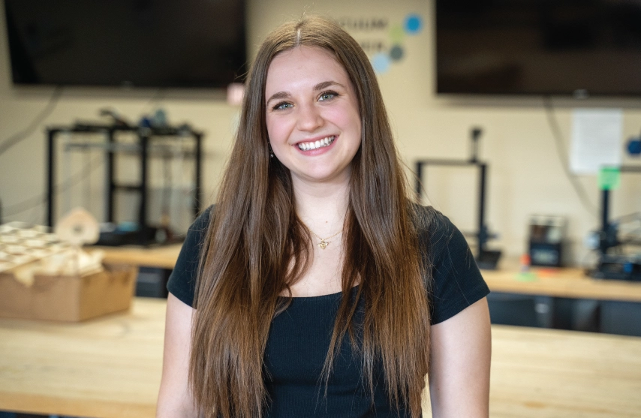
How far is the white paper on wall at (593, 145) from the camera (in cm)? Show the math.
Edge pixels: (595, 109), (595, 174)
Actual size ≈ 35.5 cm
Apparent size = 174 − 109 = 65 px
Focal length ≈ 690 px
Distance from the camera = focal length × actual size ÷ apparent size = 690 × 35.5 ÷ 65 = 376.8 cm
